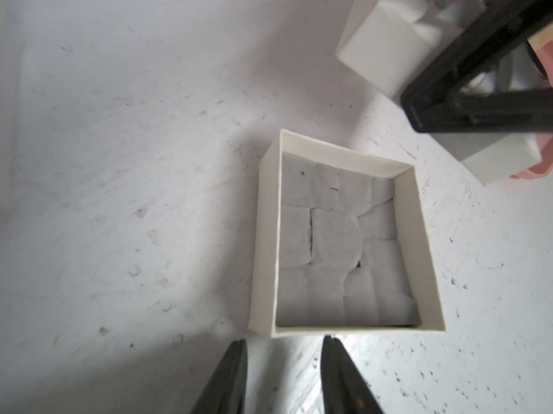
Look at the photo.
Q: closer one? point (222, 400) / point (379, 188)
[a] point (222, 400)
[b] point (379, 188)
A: a
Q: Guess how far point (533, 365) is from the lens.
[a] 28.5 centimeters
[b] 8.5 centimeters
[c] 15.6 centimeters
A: c
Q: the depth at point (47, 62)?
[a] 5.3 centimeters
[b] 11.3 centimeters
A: b
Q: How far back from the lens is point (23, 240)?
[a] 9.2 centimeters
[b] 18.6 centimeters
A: a
